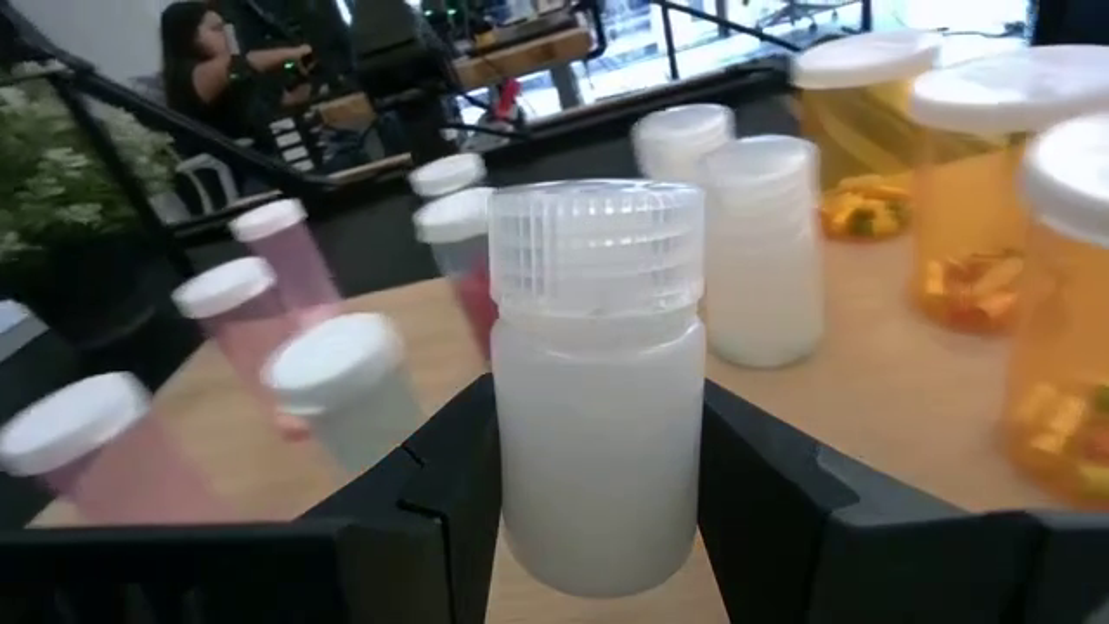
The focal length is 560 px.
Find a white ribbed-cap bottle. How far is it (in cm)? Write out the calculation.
Position in the image: (596, 399)
Opposite edges: (496, 390), (703, 387)
Apparent size = √((703 - 496)² + (390 - 387)²) = 207 px
Real size ≈ 3.3 cm
Depth = focal length · real size / apparent size = 560 · 3.3 / 207 = 8.9 cm
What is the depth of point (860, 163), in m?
0.198
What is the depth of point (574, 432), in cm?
8.4
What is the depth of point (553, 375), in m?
0.083
